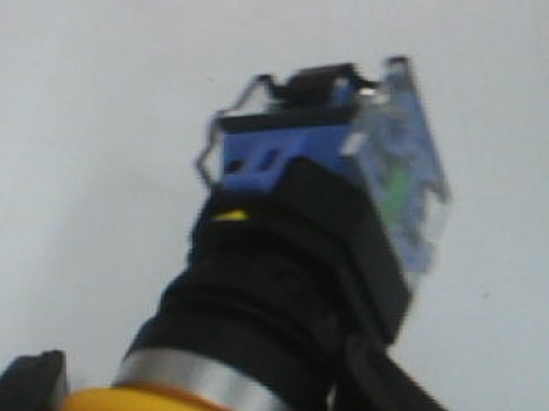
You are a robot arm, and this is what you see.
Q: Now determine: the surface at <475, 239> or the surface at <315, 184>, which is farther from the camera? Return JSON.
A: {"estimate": "surface at <475, 239>"}
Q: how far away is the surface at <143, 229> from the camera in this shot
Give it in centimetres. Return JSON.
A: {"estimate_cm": 16.4}
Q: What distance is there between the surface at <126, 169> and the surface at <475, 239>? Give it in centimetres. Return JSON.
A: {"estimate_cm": 7.4}
